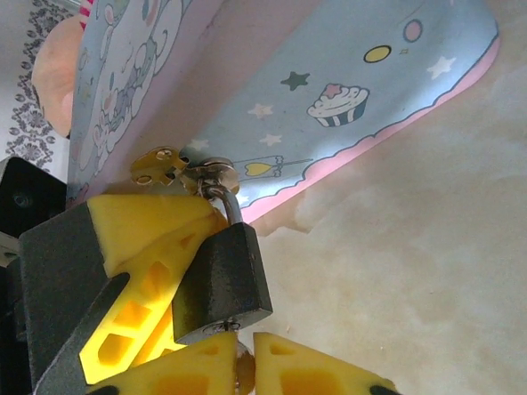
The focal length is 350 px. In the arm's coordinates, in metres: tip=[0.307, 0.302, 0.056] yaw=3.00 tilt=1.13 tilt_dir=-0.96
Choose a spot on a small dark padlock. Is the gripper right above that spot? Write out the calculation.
Small dark padlock: pixel (220, 279)
Spot straight below the gripper: (352, 341)
Error right in the image ≈ -0.006 m
Error up in the image ≈ 0.019 m
Image right, in the arm's axes = (cos(yaw), sin(yaw)) = (cos(3.00), sin(3.00)) = (-0.990, 0.141)
Image up, in the arm's axes = (-sin(yaw), cos(yaw)) = (-0.141, -0.990)
Move = error right × image right + error up × image up = -0.006 × (-0.990, 0.141) + 0.019 × (-0.141, -0.990) = (0.003, -0.020) m
Goal = tip + move = (0.307, 0.302) + (0.003, -0.020) = (0.310, 0.282) m
Length of the move = √(0.003² + (-0.020)²) = 0.02022 m
Lined up (within 0.02 m)? 0.02022 ≥ 0.02, so no
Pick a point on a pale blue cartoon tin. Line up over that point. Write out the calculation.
Pale blue cartoon tin: pixel (331, 80)
Spot straight below the gripper: (352, 341)
Error right in the image ≈ 0.030 m (measured parallel to the ground, though from here the point appears left of the landing spot)
Error up in the image ≈ 0.069 m
Image right, in the arm's axes = (cos(yaw), sin(yaw)) = (cos(3.00), sin(3.00)) = (-0.990, 0.141)
Image up, in the arm's axes = (-sin(yaw), cos(yaw)) = (-0.141, -0.990)
Move = error right × image right + error up × image up = 0.030 × (-0.990, 0.141) + 0.069 × (-0.141, -0.990) = (-0.039, -0.064) m
Goal = tip + move = (0.307, 0.302) + (-0.039, -0.064) = (0.268, 0.238) m
Length of the move = √((-0.039)² + (-0.064)²) = 0.075 m
Lined up to begin with (within 0.02 m)? 0.075 ≥ 0.02, so no
